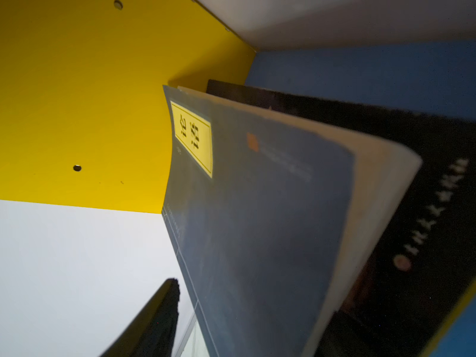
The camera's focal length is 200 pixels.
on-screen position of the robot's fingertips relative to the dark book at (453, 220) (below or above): Below.
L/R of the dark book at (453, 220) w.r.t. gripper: Right.
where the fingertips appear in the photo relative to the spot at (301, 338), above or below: Above.
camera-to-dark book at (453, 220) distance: 6.5cm.
